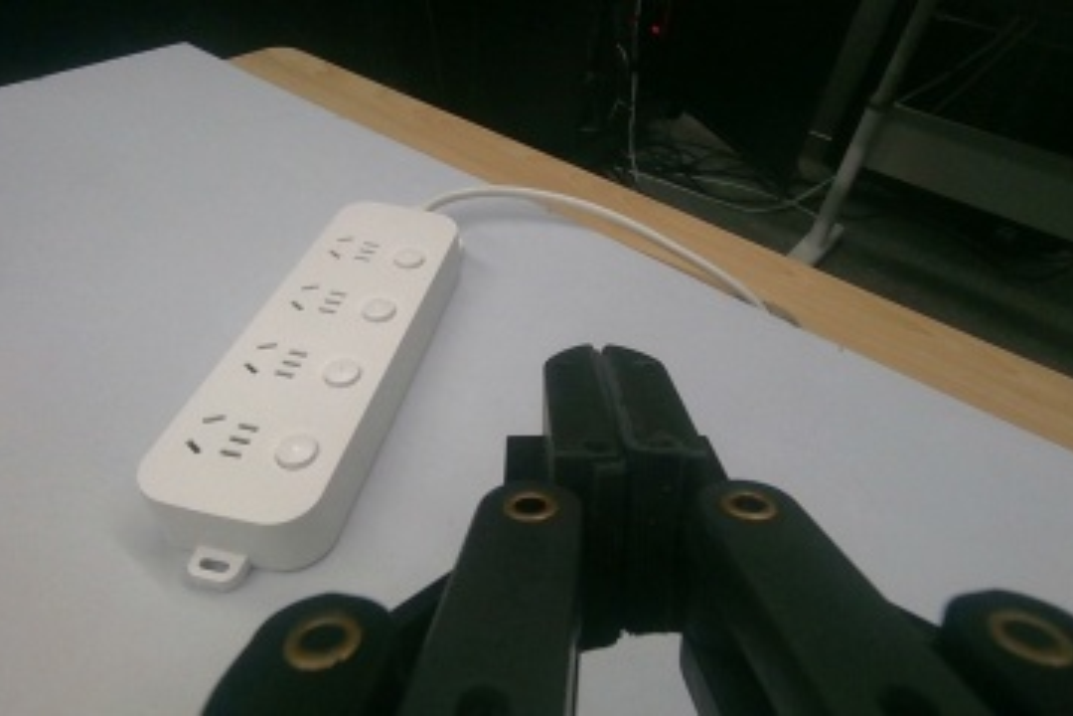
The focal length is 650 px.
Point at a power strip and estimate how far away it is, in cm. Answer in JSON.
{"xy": [257, 463], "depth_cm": 23.5}
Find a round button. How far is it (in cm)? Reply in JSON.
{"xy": [296, 451], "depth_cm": 23.9}
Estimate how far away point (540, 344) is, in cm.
34.4
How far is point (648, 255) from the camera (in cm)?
42.9
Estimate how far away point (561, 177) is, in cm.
50.3
